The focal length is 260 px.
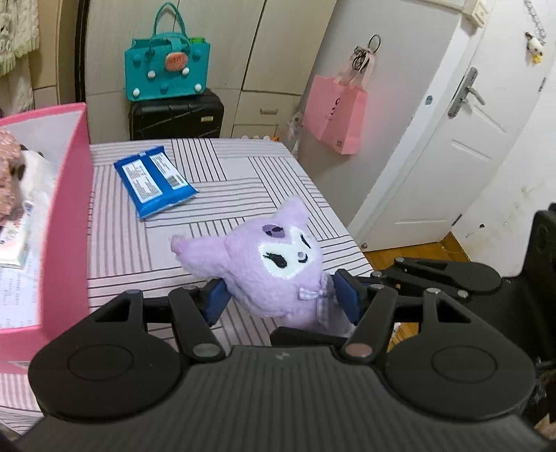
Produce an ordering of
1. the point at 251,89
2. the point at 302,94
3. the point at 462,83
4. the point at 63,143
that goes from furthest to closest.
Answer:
1. the point at 302,94
2. the point at 251,89
3. the point at 462,83
4. the point at 63,143

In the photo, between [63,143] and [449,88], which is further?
[449,88]

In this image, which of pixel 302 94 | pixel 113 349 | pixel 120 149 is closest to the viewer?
pixel 113 349

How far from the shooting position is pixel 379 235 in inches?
48.49

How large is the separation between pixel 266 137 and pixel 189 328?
4.436 ft

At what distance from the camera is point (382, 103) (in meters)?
0.837

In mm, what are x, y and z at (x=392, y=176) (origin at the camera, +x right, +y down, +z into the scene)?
(429, -144, 924)

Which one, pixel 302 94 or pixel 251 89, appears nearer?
pixel 251 89

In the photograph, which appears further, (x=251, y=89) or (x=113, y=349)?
(x=251, y=89)

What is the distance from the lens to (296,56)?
3.512ft

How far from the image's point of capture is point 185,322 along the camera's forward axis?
0.243 ft

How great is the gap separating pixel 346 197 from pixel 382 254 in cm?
48.6

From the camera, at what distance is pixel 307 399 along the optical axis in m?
0.042

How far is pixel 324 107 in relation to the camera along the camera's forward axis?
101.6 centimetres

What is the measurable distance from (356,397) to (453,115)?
1.034 meters

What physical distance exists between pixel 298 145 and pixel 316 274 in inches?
48.37

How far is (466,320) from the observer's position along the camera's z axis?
0.066 metres

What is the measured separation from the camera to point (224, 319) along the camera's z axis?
9.19 inches

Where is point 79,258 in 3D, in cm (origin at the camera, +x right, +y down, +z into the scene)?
(-18.9, 4.2, 18.8)

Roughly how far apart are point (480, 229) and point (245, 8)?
5.854 ft

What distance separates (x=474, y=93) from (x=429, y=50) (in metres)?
0.240

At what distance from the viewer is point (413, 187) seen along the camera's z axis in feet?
3.330

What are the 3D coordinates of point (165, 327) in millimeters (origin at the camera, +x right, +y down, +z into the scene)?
(-107, 105, 208)
